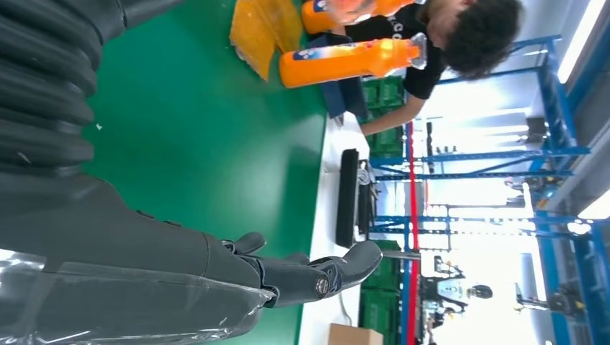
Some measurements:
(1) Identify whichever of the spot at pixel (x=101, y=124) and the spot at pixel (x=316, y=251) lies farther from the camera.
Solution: spot at pixel (x=316, y=251)
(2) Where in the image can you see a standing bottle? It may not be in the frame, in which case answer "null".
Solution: (x=346, y=60)
